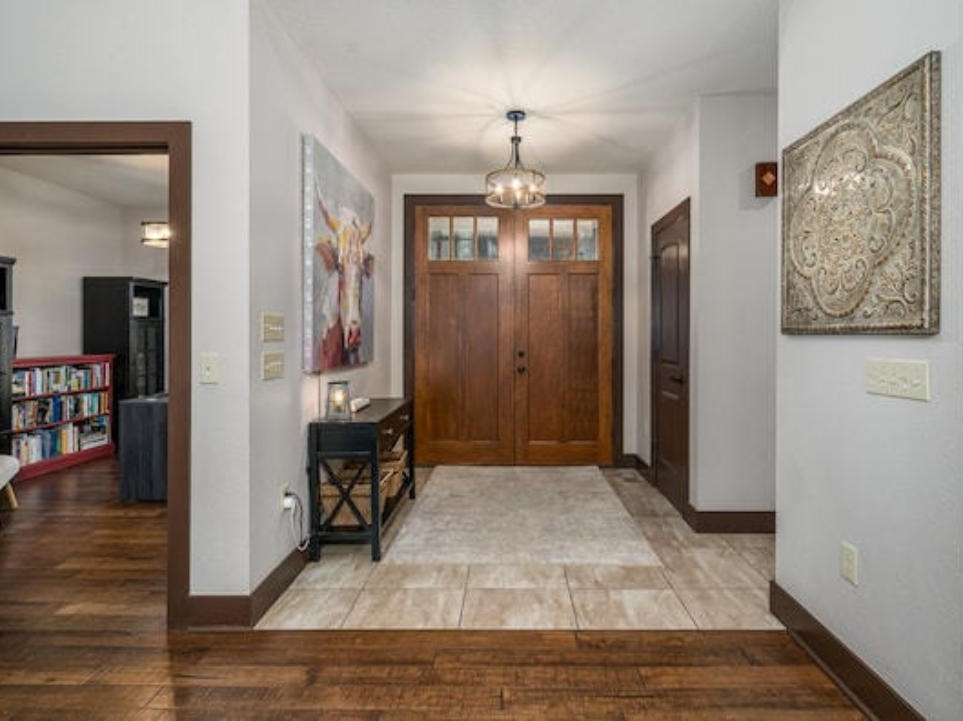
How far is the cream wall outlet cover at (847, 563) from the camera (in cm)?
208.6
